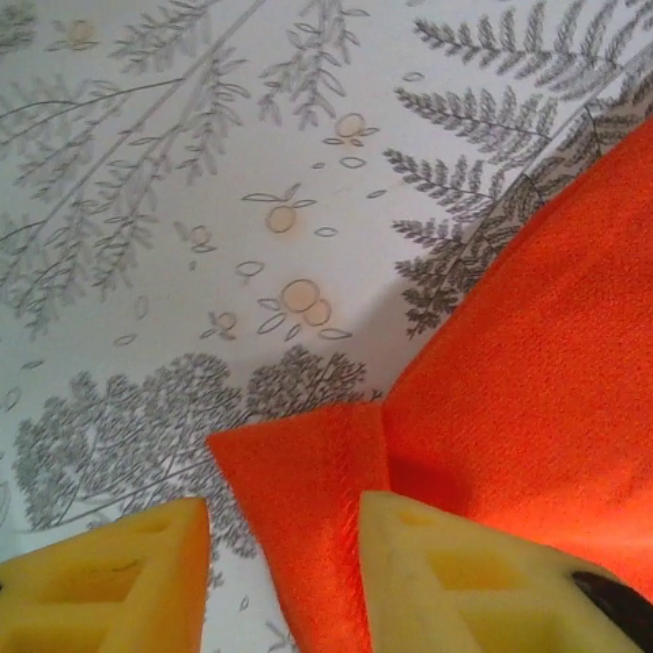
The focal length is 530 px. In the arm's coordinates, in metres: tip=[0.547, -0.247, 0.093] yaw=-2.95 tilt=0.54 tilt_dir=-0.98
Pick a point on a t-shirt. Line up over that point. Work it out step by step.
T-shirt: at (310, 476)
Spot straight below the gripper: (317, 475)
Gap right in the image ≈ -0.001 m
Gap up in the image ≈ -0.001 m
Image right, in the arm's axes = (cos(yaw), sin(yaw)) = (cos(-2.95), sin(-2.95)) = (-0.982, -0.190)
Image up, in the arm's axes = (-sin(yaw), cos(yaw)) = (0.190, -0.982)
Move = gap right × image right + gap up × image up = -0.001 × (-0.982, -0.190) + (-0.001) × (0.190, -0.982) = (0.001, 0.001) m
New position = tip + move = (0.547, -0.247) + (0.001, 0.001) = (0.548, -0.246) m
Distance to move = √(0.001² + 0.001²) = 0.001 m
Already lined up (within 0.02 m)? 0.001 < 0.02, so yes
